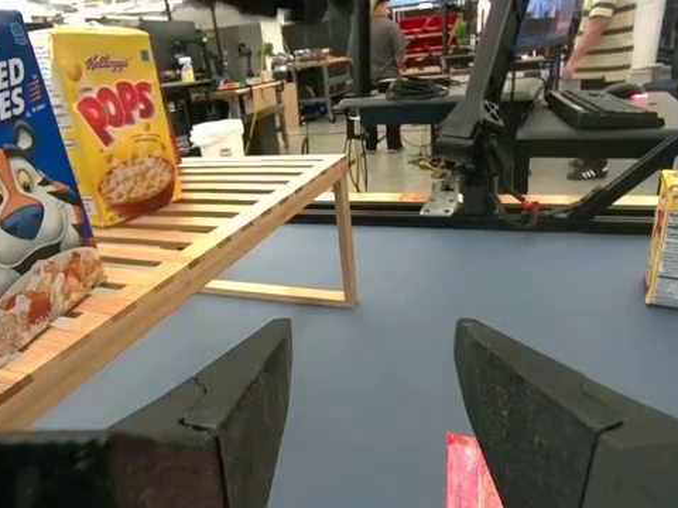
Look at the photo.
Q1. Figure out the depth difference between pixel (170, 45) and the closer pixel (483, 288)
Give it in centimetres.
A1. About 377.9 cm.

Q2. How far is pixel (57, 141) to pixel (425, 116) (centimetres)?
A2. About 98.7 cm.

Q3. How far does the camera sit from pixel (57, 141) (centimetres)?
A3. About 19.2 cm.

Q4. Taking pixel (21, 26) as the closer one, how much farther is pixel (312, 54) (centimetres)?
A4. About 506.8 cm.

